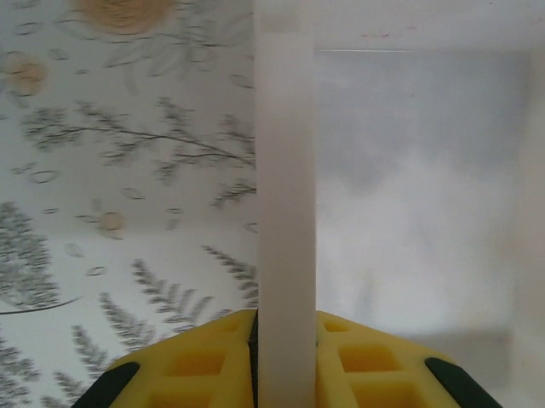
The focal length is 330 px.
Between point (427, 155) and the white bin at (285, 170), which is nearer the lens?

white bin at (285, 170)

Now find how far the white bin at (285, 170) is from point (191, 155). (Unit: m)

0.082

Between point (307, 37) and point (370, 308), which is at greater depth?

point (370, 308)

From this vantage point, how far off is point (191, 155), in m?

0.134

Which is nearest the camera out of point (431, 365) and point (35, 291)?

point (431, 365)

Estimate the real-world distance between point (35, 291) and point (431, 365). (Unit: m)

0.147

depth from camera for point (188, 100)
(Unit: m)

0.132

